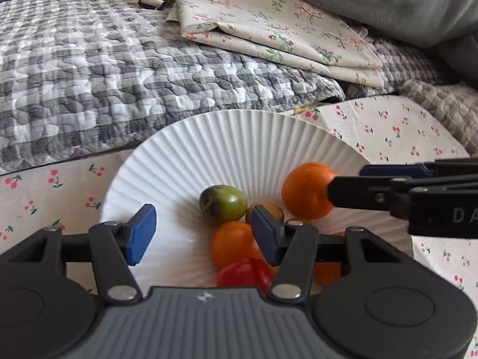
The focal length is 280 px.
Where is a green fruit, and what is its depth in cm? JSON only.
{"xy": [221, 203], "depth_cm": 17.9}
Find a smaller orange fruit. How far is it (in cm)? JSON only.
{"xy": [304, 194], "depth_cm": 17.7}
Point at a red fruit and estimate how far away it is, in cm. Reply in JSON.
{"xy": [248, 272], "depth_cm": 13.0}
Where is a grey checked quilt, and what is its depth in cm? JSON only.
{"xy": [27, 82], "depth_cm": 22.5}
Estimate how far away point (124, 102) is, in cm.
25.0
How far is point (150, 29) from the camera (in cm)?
33.1
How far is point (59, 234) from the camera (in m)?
0.084
